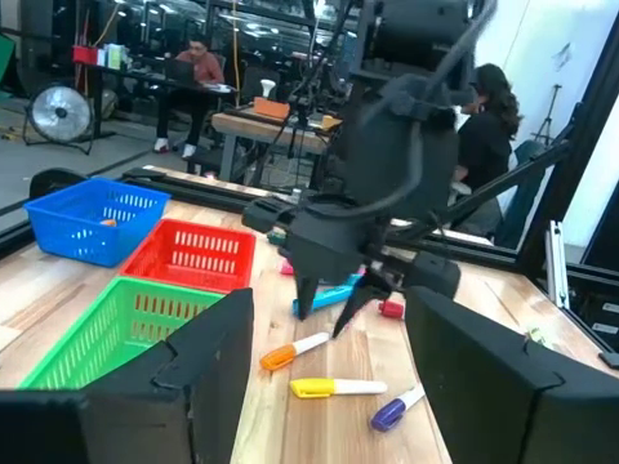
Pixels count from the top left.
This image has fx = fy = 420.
Operator: What distance is the spot at column 56, row 27 from the camera at, in cm?
Robot: Around 387.8 cm.
Operator: From this vantage point, how far off is the spot at column 197, row 253, in cm?
Robot: Around 50.4 cm.
Operator: Calculate the distance from the spot at column 56, row 27 to the spot at column 197, row 253. In cm, please.
Robot: Around 452.4 cm.
Operator: How far back from the lens is the spot at column 428, row 88, in cm?
Robot: Around 23.5 cm.
Operator: Give me the depth of the spot at column 212, row 340. In cm, please.
Robot: Around 7.4 cm.
